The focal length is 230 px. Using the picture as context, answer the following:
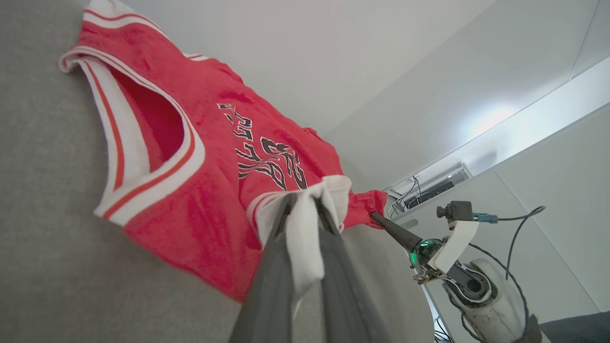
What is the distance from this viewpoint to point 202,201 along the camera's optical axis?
17.9 cm

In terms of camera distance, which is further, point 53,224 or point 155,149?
point 155,149

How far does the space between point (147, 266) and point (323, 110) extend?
0.619 metres

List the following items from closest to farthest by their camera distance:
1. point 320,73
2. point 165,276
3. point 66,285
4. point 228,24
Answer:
point 66,285 → point 165,276 → point 228,24 → point 320,73

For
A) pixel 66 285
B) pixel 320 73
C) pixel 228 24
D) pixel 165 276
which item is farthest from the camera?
pixel 320 73

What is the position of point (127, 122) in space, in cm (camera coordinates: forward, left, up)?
(18.3, 13.9, 3.3)

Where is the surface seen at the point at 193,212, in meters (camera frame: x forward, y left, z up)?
(0.172, 0.081, -0.035)

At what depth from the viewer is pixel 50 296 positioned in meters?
0.114

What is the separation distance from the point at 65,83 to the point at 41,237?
0.124 metres

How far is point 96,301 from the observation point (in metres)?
0.128

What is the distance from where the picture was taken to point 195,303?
0.552 feet

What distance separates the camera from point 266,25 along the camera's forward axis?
460 millimetres

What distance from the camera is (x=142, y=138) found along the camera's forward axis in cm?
18.6

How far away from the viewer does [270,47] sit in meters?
0.498

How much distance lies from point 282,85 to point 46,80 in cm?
46.6

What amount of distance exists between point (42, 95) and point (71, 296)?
14.0 cm

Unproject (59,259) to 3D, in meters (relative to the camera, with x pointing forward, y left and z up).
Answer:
(0.125, 0.137, -0.054)

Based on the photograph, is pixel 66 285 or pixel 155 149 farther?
pixel 155 149

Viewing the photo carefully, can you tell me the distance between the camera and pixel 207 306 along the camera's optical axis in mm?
173

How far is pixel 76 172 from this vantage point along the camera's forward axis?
6.14 inches

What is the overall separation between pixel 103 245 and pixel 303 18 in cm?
49.1

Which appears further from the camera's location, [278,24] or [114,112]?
[278,24]
